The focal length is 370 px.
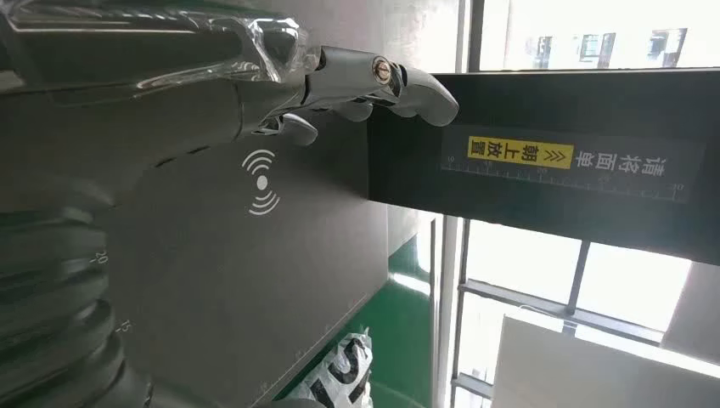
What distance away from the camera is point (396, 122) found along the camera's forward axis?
1.198 ft
